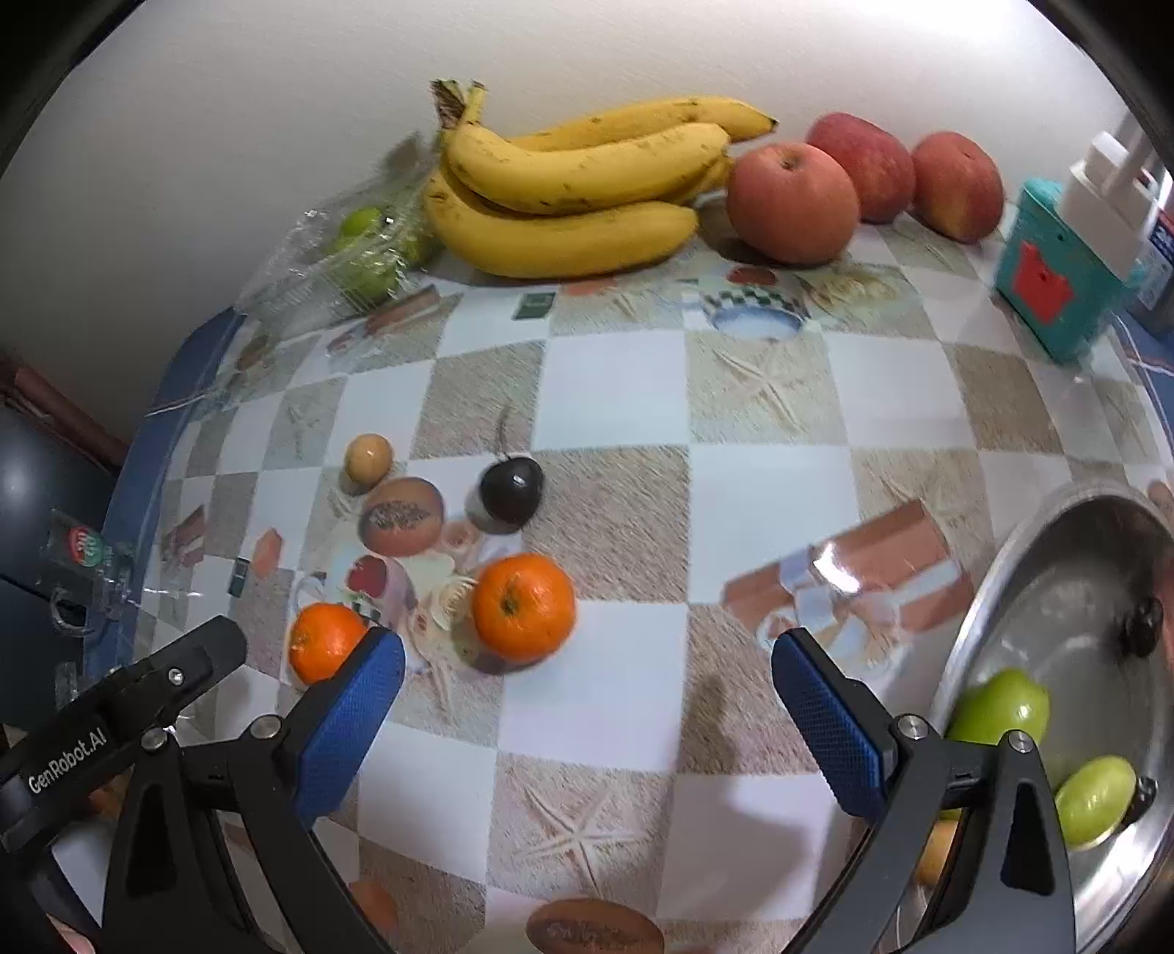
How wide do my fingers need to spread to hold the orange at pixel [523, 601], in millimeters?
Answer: 35 millimetres
